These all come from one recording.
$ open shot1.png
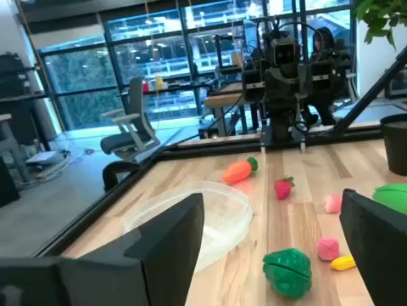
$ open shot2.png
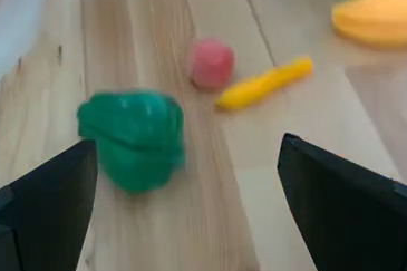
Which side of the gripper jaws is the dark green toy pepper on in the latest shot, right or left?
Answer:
Left
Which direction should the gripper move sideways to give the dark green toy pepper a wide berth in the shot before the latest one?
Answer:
Left
